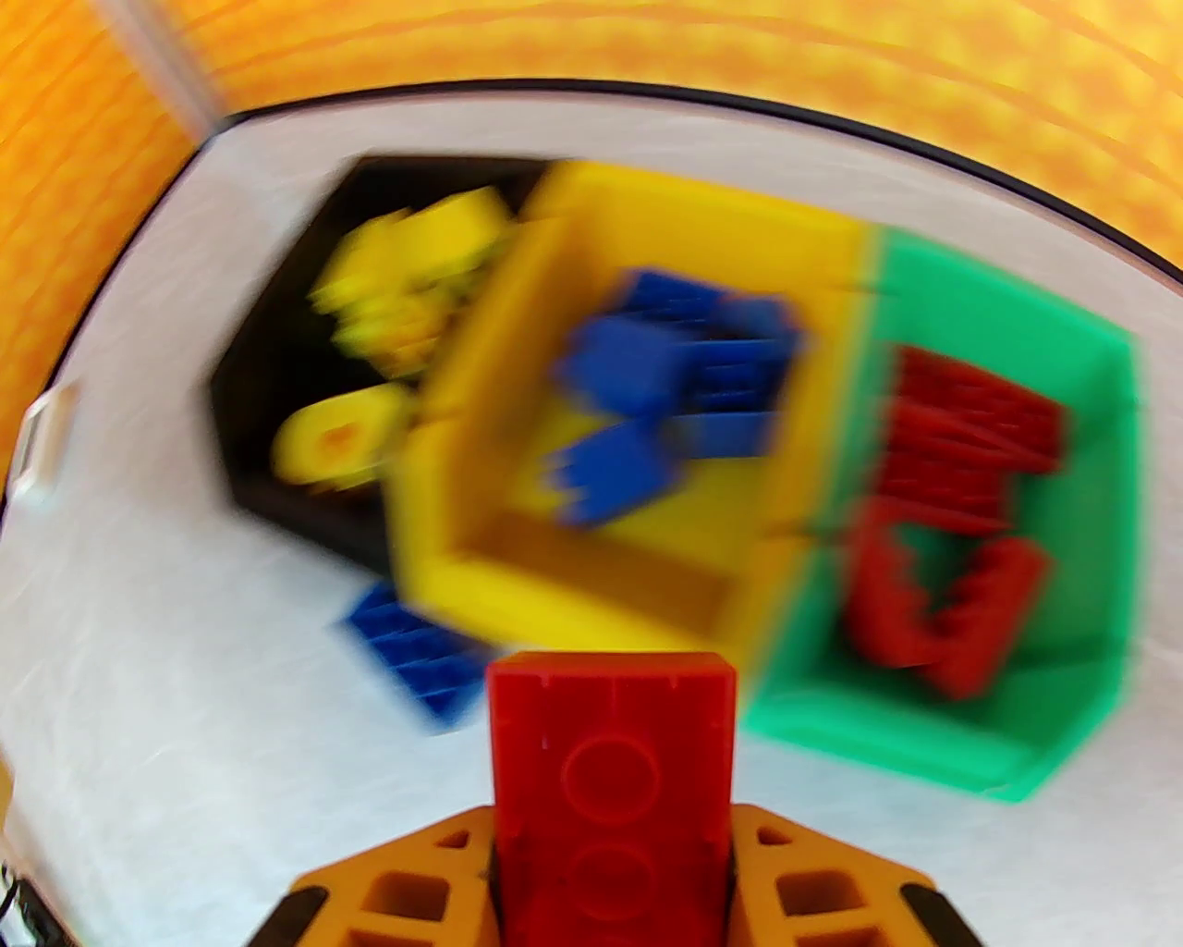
[request] Based on the image, is the blue brick seen at column 617, row 468 more than 3.3 inches across?
[reply] No
[request] Relative to the yellow bin seen at column 691, row 573, how far left/right, up/down and forward/back is the blue brick seen at column 617, row 468, using the camera's directions? I need it in inches.
[reply] left by 1.1; up by 1.6; forward by 0.0
